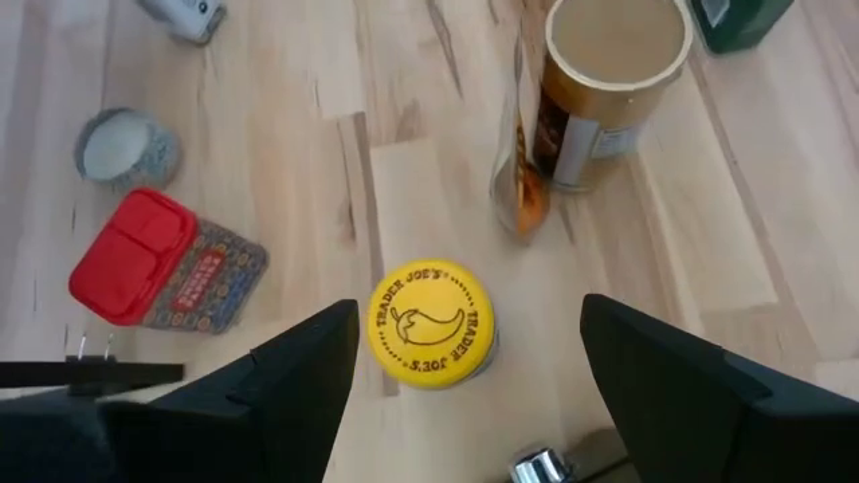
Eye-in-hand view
If only the green jar at (x=734, y=20) can be moved, which way, right or left, should it go in the camera image to line up with the gripper?
left
If I'm looking into the lens and want the yellow lid at (x=431, y=321) moved next to the green jar at (x=734, y=20), do I move it to my right or left?
left
